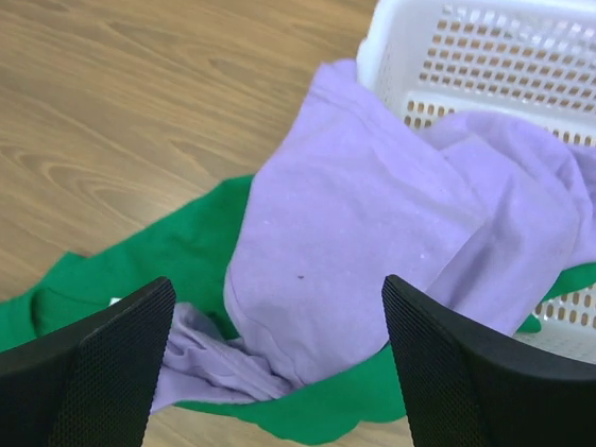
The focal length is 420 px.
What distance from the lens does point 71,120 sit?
422 millimetres

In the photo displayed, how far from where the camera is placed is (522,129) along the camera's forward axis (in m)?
0.321

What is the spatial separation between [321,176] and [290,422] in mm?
162

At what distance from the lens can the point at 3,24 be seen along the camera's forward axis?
0.448 m

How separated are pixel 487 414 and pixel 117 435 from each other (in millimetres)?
84

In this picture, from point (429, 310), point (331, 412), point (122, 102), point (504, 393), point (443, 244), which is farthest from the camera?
point (122, 102)

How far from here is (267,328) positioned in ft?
0.866

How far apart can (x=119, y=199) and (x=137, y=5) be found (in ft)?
0.694

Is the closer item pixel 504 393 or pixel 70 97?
pixel 504 393

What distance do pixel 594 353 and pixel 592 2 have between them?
0.261 m

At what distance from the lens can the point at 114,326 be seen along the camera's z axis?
3.94 inches

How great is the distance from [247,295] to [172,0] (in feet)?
1.139

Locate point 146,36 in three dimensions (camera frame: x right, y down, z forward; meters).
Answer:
(-0.159, -0.195, 0.436)

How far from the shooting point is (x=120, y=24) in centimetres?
44.0

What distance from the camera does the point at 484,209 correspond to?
0.248m

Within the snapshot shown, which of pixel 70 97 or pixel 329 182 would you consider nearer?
pixel 329 182

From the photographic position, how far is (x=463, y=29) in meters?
0.334

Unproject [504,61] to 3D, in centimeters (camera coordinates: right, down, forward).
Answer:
(17.6, -13.8, 36.0)

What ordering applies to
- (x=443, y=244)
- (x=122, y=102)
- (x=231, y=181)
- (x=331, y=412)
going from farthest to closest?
(x=122, y=102), (x=231, y=181), (x=331, y=412), (x=443, y=244)

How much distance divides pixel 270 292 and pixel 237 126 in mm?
210

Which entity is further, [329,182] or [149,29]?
[149,29]

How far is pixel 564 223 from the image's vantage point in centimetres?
27.2

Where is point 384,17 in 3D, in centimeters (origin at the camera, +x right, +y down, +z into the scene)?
(6.3, -15.0, 30.9)
